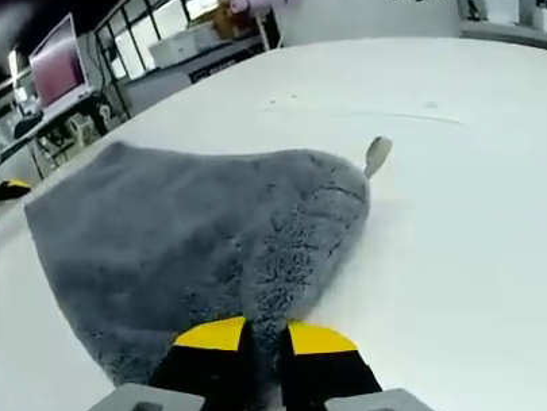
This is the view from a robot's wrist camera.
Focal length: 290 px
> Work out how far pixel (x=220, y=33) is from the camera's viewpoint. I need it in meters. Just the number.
2.310
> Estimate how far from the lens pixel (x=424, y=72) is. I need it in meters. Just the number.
0.389
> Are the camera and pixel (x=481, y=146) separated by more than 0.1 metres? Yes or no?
yes
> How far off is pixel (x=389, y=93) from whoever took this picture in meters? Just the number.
0.344
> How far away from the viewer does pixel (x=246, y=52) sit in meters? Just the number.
2.242
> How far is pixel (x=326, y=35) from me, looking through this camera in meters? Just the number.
2.178
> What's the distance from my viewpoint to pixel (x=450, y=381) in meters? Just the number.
0.086
